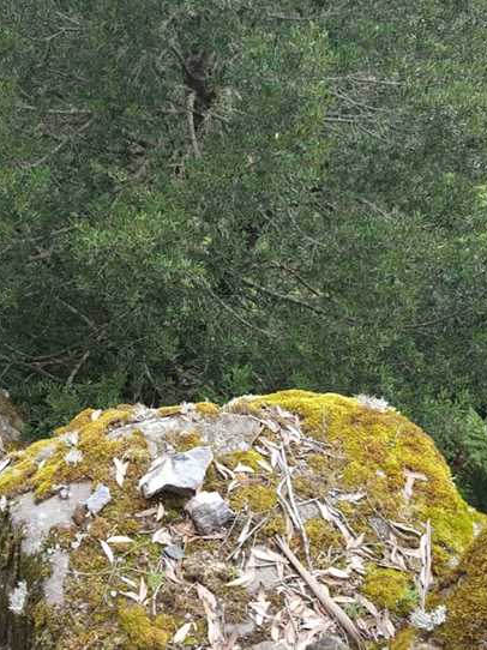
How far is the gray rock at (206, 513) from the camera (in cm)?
260.4
